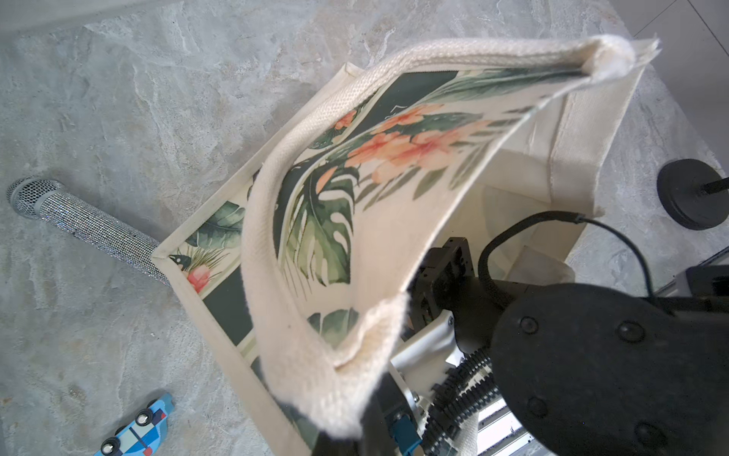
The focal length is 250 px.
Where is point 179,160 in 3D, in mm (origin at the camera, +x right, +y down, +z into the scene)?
(-242, -99, 350)

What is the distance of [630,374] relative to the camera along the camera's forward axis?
8.1cm

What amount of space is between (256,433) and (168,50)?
0.510 meters

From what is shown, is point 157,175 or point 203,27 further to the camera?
point 203,27

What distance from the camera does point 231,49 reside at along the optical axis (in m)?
0.391

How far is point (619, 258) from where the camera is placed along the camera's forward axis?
0.401 meters

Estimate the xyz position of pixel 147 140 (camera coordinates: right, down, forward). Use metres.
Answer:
(-0.286, -0.126, 0.350)

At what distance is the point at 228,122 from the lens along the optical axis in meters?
0.368

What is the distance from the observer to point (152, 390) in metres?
0.294

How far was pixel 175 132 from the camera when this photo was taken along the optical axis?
357 millimetres

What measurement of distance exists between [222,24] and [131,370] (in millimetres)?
470

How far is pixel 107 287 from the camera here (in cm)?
31.0

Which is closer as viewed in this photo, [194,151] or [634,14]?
[194,151]

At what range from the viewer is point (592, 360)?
0.284 feet

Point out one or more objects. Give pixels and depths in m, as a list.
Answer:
- blue toy car (138, 426): 0.271 m
- silver microphone (86, 224): 0.286 m

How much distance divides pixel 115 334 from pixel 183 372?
9.2cm

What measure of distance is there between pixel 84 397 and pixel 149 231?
0.185 metres

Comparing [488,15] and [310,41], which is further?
[488,15]
